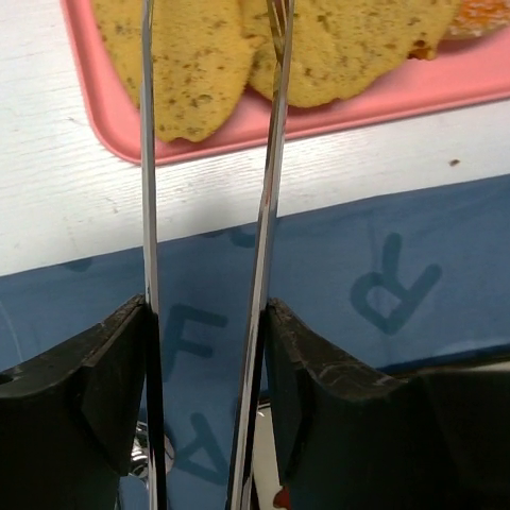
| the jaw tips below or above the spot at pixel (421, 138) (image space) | Below. |
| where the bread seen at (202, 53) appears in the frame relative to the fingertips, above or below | Above. |
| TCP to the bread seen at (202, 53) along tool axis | 0.129 metres. |
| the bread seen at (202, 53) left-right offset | 0.005 metres to the left. |
